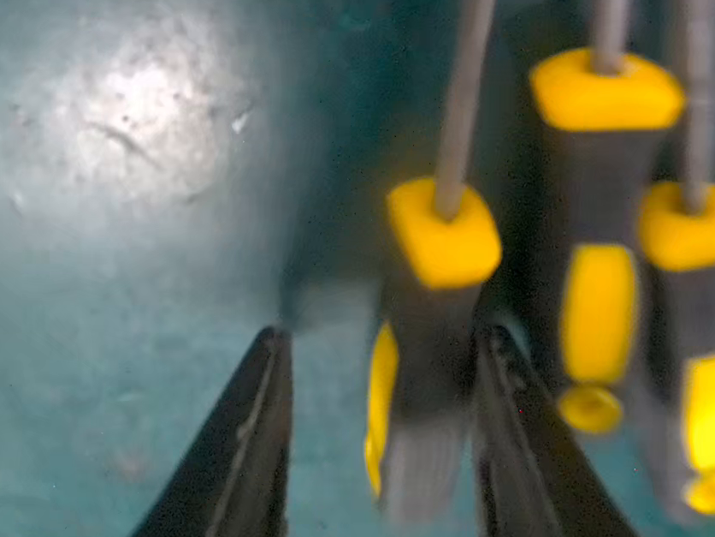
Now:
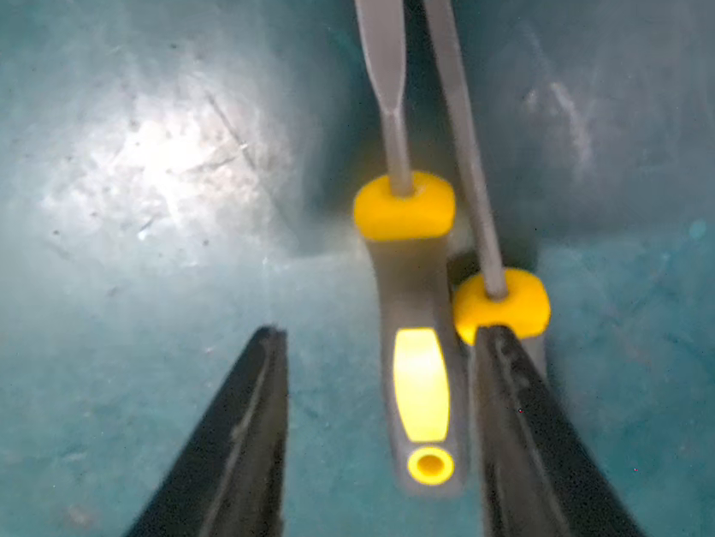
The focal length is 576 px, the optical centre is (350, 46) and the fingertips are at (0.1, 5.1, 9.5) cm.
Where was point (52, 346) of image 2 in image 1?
[110, 265]
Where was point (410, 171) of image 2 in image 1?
[619, 42]
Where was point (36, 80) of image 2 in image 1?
out of view
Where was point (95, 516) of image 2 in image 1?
[147, 464]
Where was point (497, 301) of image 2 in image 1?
[696, 220]
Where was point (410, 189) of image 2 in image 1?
[618, 67]
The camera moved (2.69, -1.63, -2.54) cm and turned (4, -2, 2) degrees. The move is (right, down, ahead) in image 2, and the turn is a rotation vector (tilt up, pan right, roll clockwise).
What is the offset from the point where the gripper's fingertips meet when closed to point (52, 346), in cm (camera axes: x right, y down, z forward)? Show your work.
Same point in image 1: (110, 265)
Lens distortion: small
With the camera's turn undone = (110, 265) rotated by (-4, 2, -2) degrees = (135, 317)
Shift in x = 135 - 52 = 83 px
Pixels from centre = 135 - 350 = -215 px
Depth = (focal length · move right - pixels from centre · move ahead) / shift = (576 · 2.69 - (-215) · (-2.54)) / 83 = (1549.44 - 546.1) / 83 = 1003.34 / 83 = 12.1 cm
Right of the camera ≈ -6.3 cm
Down from the camera ≈ 5.8 cm
From the fingertips = (right, down, depth) - fingertips = (-6.3, 5.8, 12.1) - (0.1, 5.1, 9.5) = (-6.4, 0.7, 2.6) cm
Between the fingers? no
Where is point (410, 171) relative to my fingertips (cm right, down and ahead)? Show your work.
Same point in image 1: (619, 42)
Lens distortion: small
With the camera's turn undone = (619, 42) rotated by (-4, 2, -2) degrees = (645, 73)
Shift in x = 645 - 410 = 235 px
Pixels from centre = 645 - 350 = 295 px
Depth = (focal length · move right - pixels from centre · move ahead) / shift = (576 · 2.69 - 295 · (-2.54)) / 235 = (1549.44 - (-749.3)) / 235 = 2298.74 / 235 = 9.8 cm
Right of the camera = (x - centre x) · depth / focal length = (410 - 350) · 9.8 / 576 = 1.0 cm
Down from the camera = (y - centre y) · depth / focal length = (171 - 46) · 9.8 / 576 = 2.1 cm
From the fingertips = (right, down, depth) - fingertips = (1.0, 2.1, 9.8) - (0.1, 5.1, 9.5) = (0.9, -3.0, 0.3) cm
Between the fingers? no
